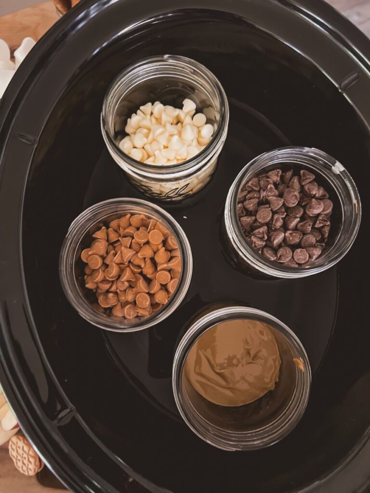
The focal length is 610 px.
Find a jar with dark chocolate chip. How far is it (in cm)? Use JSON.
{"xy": [291, 213], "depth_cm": 37.5}
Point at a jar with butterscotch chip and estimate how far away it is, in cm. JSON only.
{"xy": [125, 264], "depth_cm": 37.8}
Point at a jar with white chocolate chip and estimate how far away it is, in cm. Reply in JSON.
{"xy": [166, 125], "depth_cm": 38.4}
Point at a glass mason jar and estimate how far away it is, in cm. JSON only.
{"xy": [257, 412], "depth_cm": 38.9}
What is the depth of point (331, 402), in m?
0.382
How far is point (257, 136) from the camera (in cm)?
41.0
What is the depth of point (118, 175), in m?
0.408
